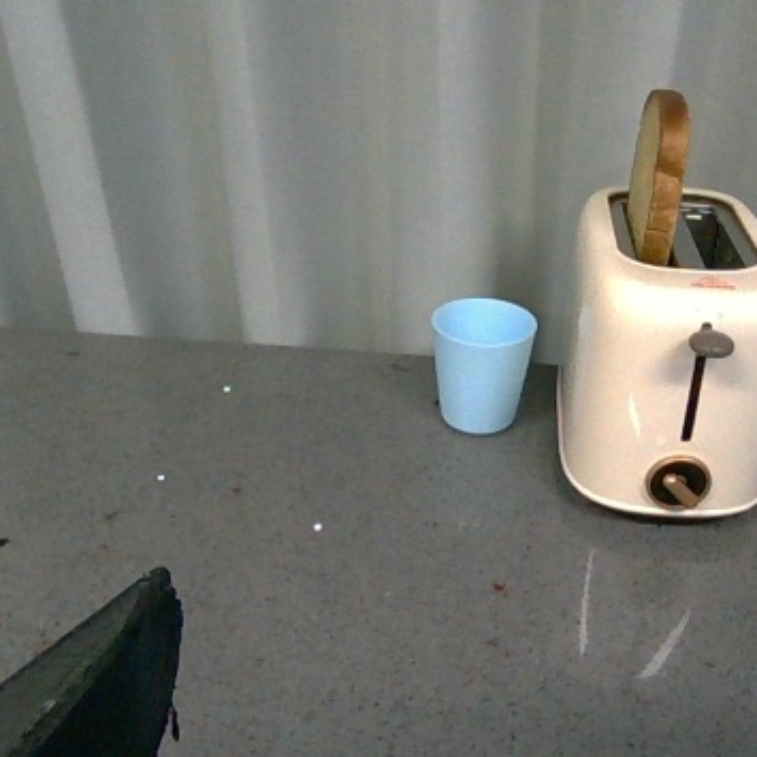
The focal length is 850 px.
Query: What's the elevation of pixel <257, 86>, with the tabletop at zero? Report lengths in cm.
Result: Approx. 22.7 centimeters.
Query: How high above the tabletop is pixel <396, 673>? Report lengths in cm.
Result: Approx. 0.0 centimeters.
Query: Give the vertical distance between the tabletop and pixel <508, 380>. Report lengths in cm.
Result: Approx. 5.0 centimeters.
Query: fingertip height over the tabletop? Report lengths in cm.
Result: Approx. 28.0 centimeters.
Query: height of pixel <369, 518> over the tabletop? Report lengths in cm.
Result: Approx. 0.0 centimeters.
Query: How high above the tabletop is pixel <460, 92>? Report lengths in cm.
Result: Approx. 22.9 centimeters.
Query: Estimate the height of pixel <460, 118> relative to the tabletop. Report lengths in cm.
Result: Approx. 20.9 centimeters.
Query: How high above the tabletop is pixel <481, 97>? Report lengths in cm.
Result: Approx. 22.4 centimeters.
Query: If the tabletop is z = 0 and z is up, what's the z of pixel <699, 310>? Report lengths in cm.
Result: Approx. 15.6 centimeters.
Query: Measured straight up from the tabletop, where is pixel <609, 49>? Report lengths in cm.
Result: Approx. 26.2 centimeters.
